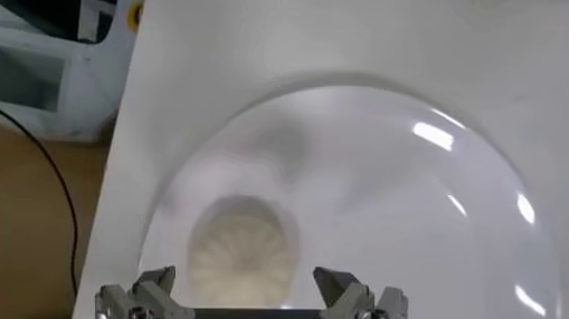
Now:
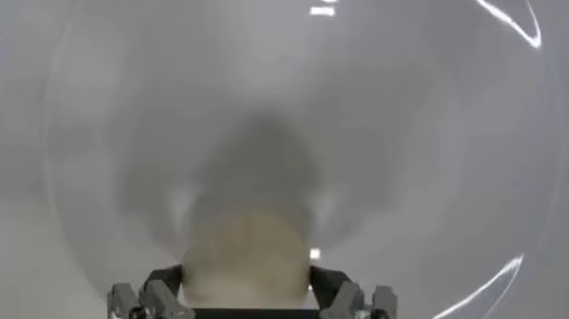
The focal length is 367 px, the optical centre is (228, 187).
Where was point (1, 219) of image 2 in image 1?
[82, 316]
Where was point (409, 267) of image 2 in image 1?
out of view
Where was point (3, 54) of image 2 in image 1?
[110, 179]
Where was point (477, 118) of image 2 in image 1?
[490, 293]
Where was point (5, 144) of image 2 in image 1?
[97, 253]
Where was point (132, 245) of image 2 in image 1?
out of view
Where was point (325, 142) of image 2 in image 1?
hidden
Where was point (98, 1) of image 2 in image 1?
[201, 160]
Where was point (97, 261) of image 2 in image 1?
out of view
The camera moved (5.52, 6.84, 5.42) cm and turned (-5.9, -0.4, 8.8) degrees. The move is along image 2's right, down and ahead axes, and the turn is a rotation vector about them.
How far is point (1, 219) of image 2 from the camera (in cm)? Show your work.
Same point in image 1: (82, 316)
Lens distortion: small
Without the rotation = (82, 316) rotated by (5.9, 0.4, -8.8) degrees = (108, 294)
Parallax in x = 108 − 1 = 107 px
Pixels from centre = 108 − 228 = -120 px
Depth = (focal length × move right − pixels from centre × move ahead) / parallax = (367 × 5.52 − (-120) × 5.42) / 107 = (2025.84 − (-650.4)) / 107 = 2676.24 / 107 = 25.0 cm
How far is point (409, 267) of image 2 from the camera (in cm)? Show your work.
Same point in image 1: out of view, so can't triangulate
Depth by eye ≈ 24.8 cm
